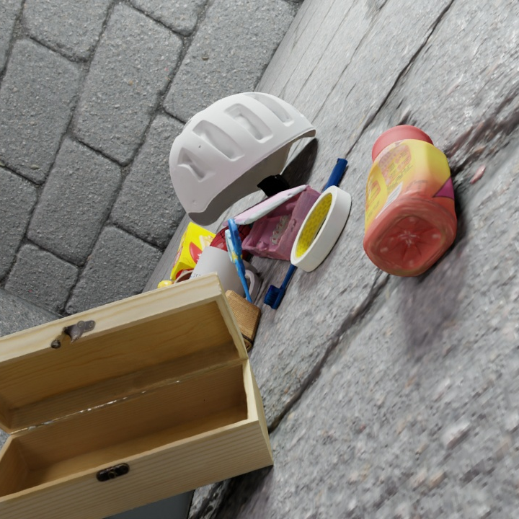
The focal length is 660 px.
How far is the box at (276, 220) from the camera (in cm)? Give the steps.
Opposite edges: (304, 185), (269, 258)
Real size ≈ 10.8 cm
Size in the image = √((304 - 269)² + (258 - 185)²) = 81 px
Depth = focal length · real size / size in the image = 660 · 10.8 / 81 = 88.0 cm
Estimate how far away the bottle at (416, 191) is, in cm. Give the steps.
Opposite edges: (412, 125), (406, 276)
Real size ≈ 10.8 cm
Size in the image = √((412 - 406)² + (276 - 125)²) = 151 px
Depth = focal length · real size / size in the image = 660 · 10.8 / 151 = 47.2 cm
